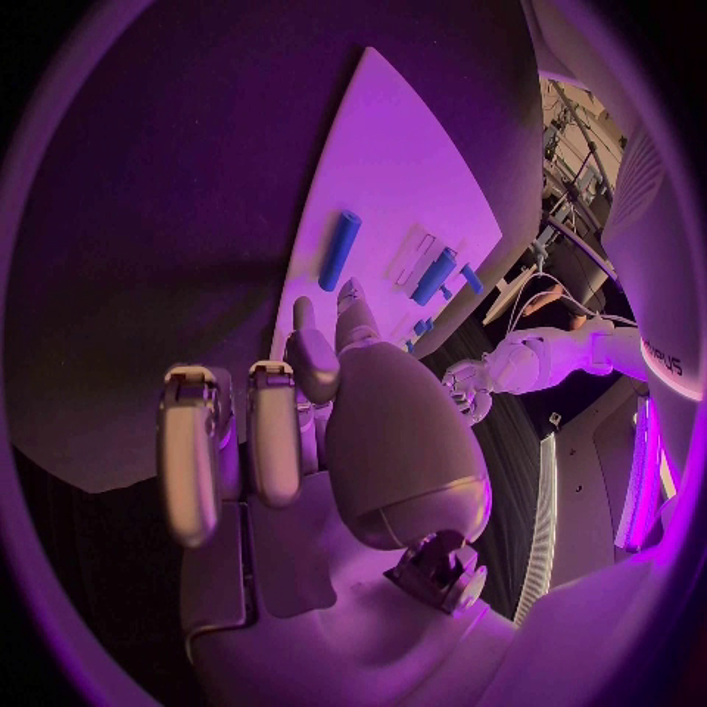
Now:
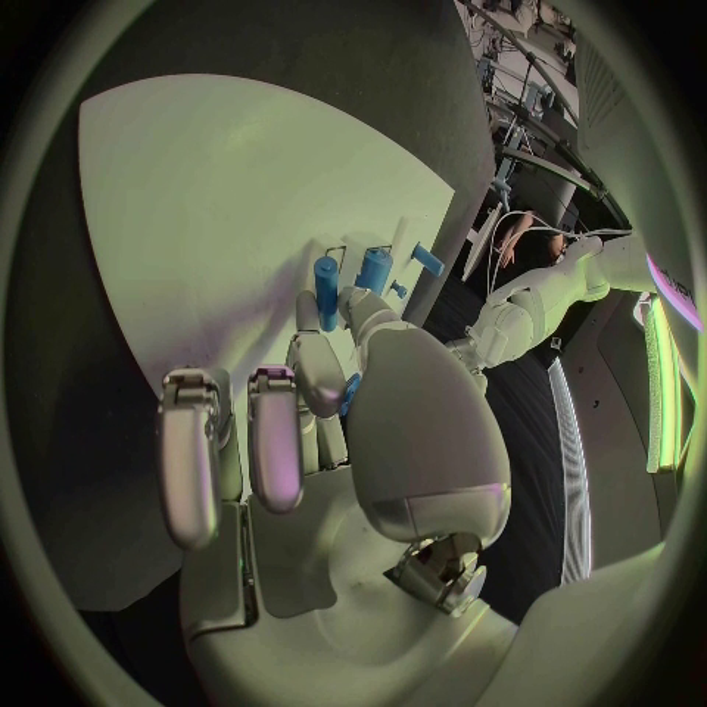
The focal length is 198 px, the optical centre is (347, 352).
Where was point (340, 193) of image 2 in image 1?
[441, 201]
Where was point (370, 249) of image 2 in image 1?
[446, 248]
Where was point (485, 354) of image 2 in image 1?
[495, 377]
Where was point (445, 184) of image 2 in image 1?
[497, 226]
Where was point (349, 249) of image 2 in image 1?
[436, 239]
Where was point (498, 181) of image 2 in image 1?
[538, 245]
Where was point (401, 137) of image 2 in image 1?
[482, 182]
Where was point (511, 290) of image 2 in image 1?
[527, 335]
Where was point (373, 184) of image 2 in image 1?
[458, 205]
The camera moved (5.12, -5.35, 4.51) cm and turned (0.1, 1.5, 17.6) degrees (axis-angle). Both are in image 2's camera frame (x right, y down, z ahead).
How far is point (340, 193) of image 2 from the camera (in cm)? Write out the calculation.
Match in image 1: (441, 201)
Lens distortion: too large to triangulate
Estimated depth ≈ 11.4 cm
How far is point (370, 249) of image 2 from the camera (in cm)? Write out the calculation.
Match in image 1: (446, 248)
Lens distortion: too large to triangulate
Estimated depth ≈ 14.1 cm
